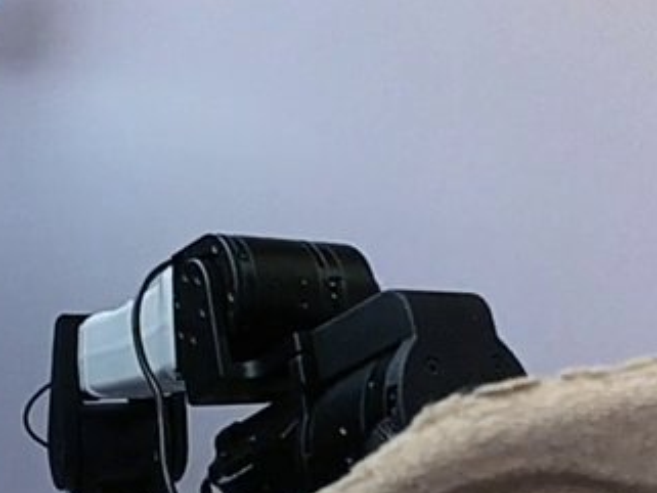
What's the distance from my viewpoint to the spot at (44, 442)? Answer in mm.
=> 695
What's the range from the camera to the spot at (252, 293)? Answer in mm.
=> 258
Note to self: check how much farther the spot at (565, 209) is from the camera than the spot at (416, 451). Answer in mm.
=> 779
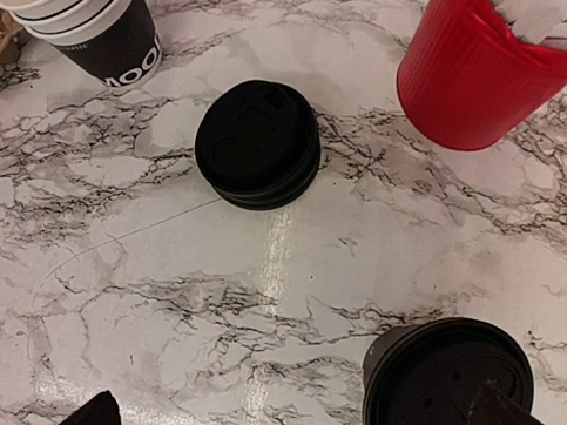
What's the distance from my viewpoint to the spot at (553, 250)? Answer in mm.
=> 281
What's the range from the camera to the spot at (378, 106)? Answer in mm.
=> 308
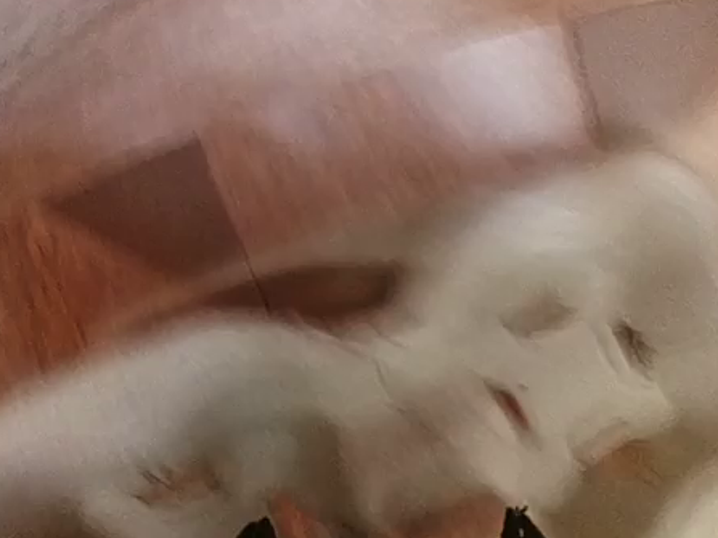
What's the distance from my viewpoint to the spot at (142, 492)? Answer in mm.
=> 88
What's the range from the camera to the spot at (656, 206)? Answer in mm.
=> 95
